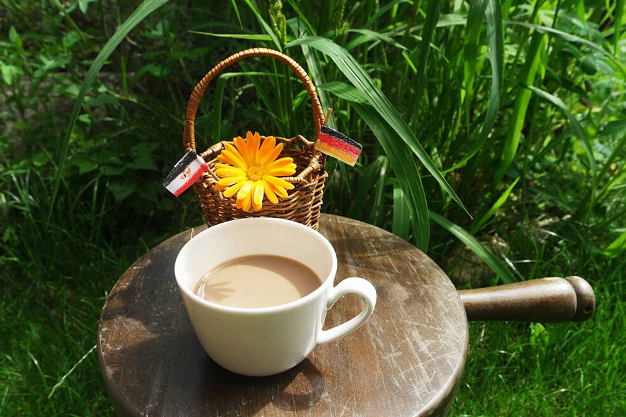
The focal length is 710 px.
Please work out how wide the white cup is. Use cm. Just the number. 9.4
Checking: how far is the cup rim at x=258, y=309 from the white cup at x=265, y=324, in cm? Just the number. 1.0
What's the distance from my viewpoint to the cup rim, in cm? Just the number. 39.9
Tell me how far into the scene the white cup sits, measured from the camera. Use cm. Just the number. 40.0
